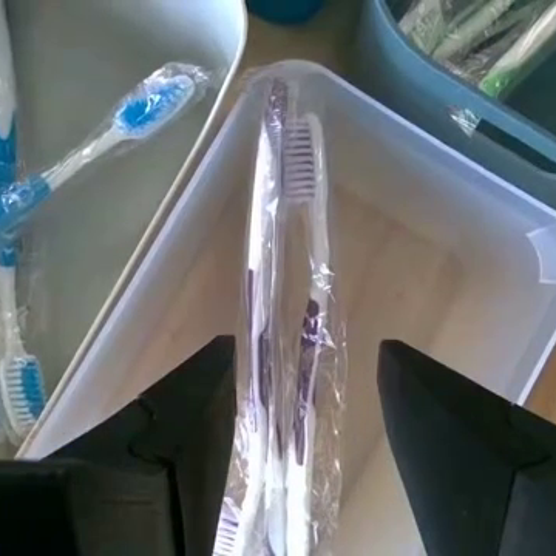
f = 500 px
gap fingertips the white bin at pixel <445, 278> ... 0.136 meters
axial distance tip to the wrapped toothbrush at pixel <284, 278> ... 0.070 meters
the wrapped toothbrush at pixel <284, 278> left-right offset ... left by 0.003 meters
